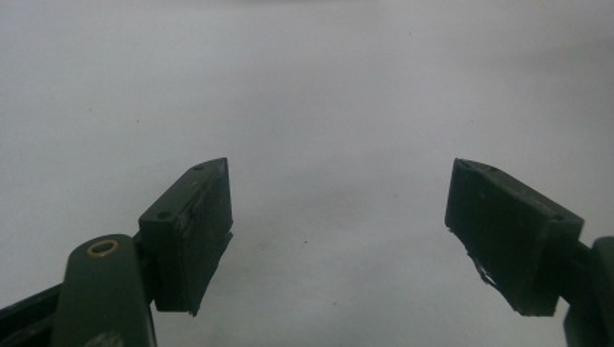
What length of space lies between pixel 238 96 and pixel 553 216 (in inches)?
5.07

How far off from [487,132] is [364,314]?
0.366 ft

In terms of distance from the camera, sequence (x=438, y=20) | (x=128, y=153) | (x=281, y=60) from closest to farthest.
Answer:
(x=128, y=153), (x=281, y=60), (x=438, y=20)

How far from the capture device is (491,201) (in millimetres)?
79

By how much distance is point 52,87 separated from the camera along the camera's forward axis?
5.51 inches

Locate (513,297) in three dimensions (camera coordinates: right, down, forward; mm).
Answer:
(48, 29, 73)

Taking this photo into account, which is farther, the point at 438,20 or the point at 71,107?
the point at 438,20

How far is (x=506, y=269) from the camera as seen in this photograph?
74mm

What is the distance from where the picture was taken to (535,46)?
7.62 inches

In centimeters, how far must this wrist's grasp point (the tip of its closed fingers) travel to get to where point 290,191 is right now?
2.8

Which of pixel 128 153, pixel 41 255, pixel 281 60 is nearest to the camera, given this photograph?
pixel 41 255

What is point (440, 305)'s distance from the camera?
12.1 centimetres

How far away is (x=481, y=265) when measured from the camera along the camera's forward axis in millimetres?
84

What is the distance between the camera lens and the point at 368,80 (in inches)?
6.50

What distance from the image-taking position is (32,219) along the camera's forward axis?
4.58 inches

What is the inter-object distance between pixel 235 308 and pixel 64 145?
0.098 meters

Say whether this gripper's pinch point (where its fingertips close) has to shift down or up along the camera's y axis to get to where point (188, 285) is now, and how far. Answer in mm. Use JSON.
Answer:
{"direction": "down", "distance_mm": 23}

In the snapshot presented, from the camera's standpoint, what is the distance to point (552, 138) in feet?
0.539

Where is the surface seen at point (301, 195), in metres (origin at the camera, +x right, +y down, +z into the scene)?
(-0.002, 0.009, 0.133)

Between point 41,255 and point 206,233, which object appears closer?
point 206,233

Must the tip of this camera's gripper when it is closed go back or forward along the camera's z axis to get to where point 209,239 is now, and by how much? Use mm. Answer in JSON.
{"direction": "back", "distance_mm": 29}

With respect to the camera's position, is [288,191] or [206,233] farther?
[288,191]

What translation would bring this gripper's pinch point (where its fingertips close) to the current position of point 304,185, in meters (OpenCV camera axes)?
(-0.011, 0.003, 0.024)

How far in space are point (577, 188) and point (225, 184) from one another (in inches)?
6.60

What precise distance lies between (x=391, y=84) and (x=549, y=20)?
0.440ft

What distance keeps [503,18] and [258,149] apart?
18.4 centimetres

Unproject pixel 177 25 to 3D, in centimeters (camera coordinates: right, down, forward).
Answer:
(-6.8, -7.8, 16.4)
